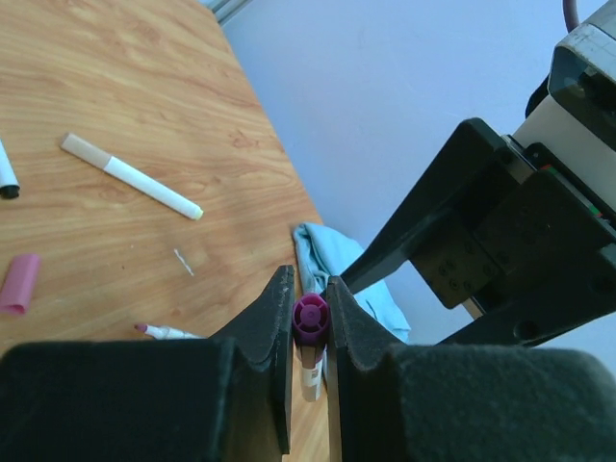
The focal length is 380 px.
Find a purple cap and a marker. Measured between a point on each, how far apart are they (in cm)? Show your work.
Purple cap: at (311, 310), depth ≈ 11.7 cm
Marker: at (73, 144), depth ≈ 25.3 cm
Offset in the image plane ≈ 18.3 cm
Depth offset = 25.3 - 11.7 = 13.6 cm
Distance = √(offset in the image plane² + depth offset²) = √(18.3² + 13.6²) = 22.8 cm
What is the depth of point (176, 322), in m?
0.27
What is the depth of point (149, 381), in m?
0.03
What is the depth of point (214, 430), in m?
0.04
